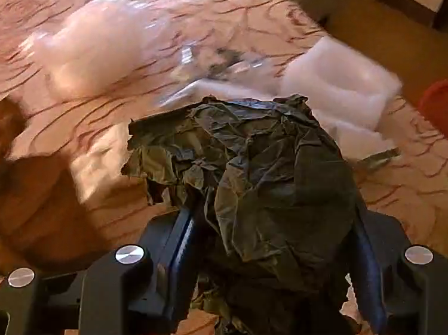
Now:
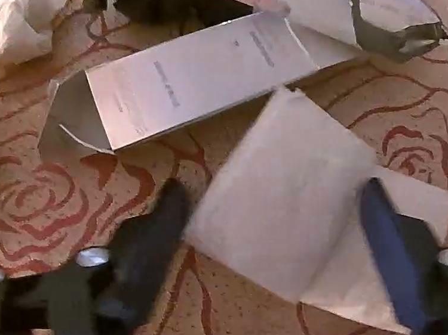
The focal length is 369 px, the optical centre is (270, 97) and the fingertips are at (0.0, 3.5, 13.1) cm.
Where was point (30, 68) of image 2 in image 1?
[128, 190]
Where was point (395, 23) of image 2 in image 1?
[362, 154]
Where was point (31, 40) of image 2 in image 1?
[133, 175]
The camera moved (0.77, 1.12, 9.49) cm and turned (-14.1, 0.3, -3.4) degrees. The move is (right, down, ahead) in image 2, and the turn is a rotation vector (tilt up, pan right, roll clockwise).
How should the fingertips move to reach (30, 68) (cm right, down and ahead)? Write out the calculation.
In image 1: (128, 190)
Lens distortion: too large to triangulate
Estimated depth ≈ 13.4 cm
Right of the camera ≈ -10.3 cm
Down from the camera ≈ -1.2 cm
From the fingertips = (right, down, depth) - fingertips = (-10.3, -1.2, 13.4) - (0.0, 3.5, 13.1) = (-10.3, -4.7, 0.3) cm
Between the fingers? no
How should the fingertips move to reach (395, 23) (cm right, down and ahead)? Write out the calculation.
In image 1: (362, 154)
Lens distortion: too large to triangulate
Estimated depth ≈ 12.8 cm
Right of the camera ≈ 4.6 cm
Down from the camera ≈ -2.7 cm
From the fingertips = (right, down, depth) - fingertips = (4.6, -2.7, 12.8) - (0.0, 3.5, 13.1) = (4.6, -6.2, -0.3) cm
Between the fingers? no
